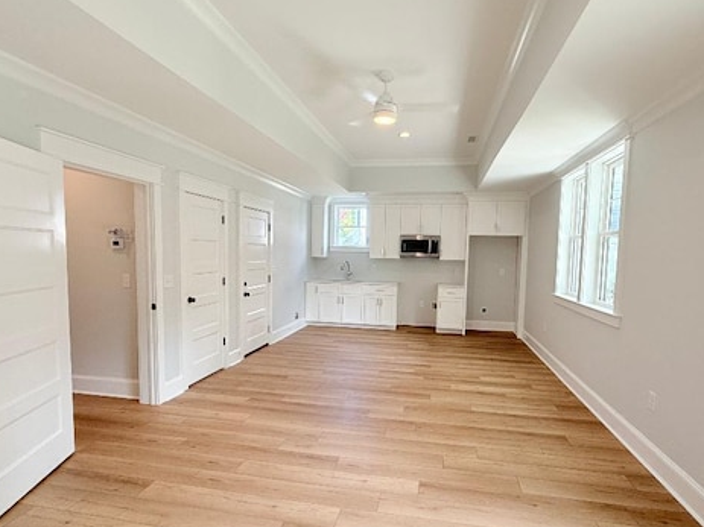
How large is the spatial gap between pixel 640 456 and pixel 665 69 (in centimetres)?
245

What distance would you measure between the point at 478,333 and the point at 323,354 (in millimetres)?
3042

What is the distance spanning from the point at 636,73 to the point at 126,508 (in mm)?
3705

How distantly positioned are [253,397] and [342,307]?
354 cm

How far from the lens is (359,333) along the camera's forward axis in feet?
21.7

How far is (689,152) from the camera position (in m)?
2.19

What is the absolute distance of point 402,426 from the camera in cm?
303

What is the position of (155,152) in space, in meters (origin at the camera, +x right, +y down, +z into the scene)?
(-1.68, -0.94, 3.41)

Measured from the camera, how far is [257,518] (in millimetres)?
1954

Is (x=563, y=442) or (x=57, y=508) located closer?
(x=57, y=508)

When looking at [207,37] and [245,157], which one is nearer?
[207,37]

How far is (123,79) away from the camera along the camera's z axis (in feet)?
7.88

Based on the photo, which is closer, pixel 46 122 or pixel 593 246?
pixel 46 122

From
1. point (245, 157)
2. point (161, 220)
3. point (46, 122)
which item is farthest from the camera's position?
point (245, 157)

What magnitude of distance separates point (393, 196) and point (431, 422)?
4.53m

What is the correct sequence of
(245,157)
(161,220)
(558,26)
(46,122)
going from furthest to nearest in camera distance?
(245,157)
(161,220)
(46,122)
(558,26)

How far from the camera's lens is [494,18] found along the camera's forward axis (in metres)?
2.42

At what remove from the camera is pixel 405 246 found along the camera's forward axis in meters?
6.83

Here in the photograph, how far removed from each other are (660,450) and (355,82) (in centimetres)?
357

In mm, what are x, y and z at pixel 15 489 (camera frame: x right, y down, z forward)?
(-1829, 1248, 2104)

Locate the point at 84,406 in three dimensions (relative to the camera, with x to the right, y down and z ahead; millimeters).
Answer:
(-2369, 1288, 3435)

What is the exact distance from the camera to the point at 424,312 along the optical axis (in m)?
7.17

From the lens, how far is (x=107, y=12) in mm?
1804
